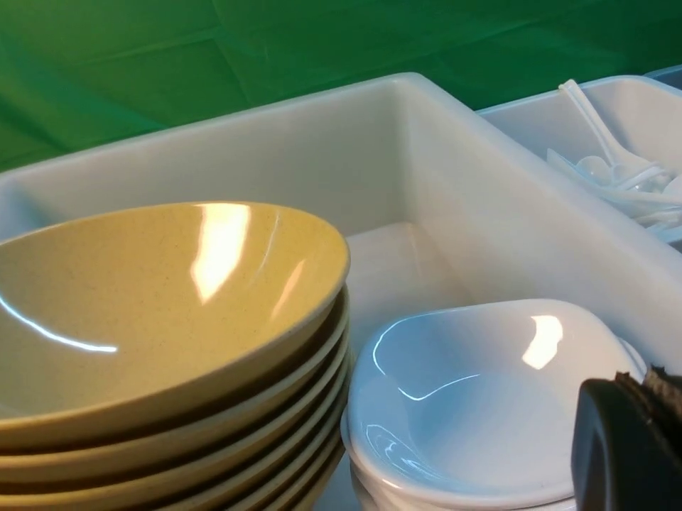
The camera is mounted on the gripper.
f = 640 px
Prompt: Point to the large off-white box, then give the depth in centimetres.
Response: (430, 141), 57 centimetres

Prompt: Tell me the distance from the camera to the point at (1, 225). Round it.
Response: Roughly 54 centimetres from the viewpoint.

